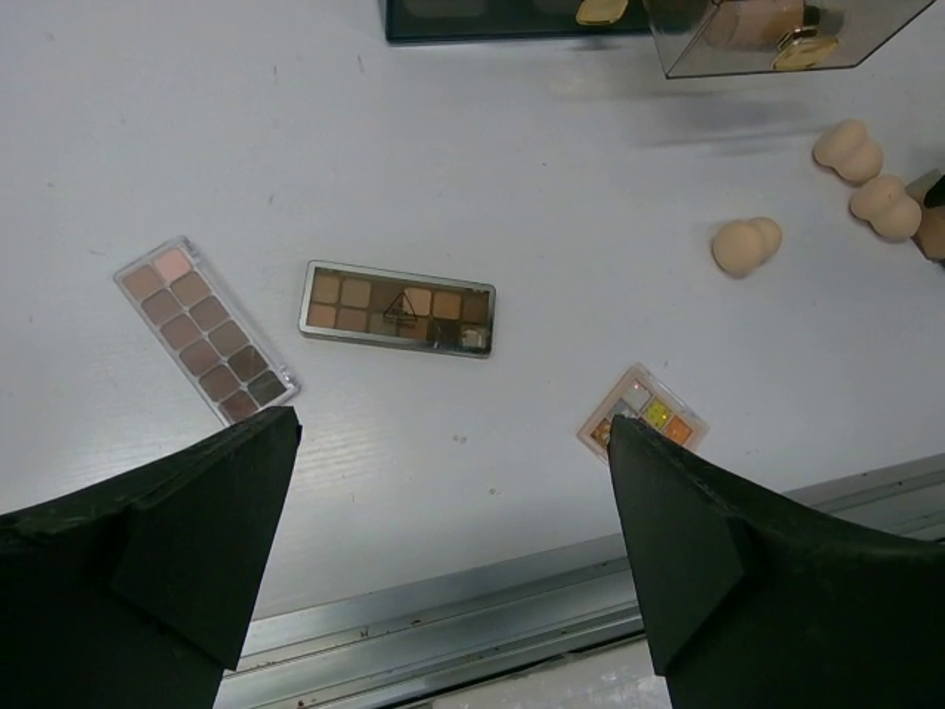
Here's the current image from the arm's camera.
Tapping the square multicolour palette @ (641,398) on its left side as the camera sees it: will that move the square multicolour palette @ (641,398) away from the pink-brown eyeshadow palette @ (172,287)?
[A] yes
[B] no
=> [A] yes
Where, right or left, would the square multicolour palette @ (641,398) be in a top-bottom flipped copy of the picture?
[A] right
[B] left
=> [A] right
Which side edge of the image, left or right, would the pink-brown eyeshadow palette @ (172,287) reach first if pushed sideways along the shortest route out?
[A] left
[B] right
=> [A] left
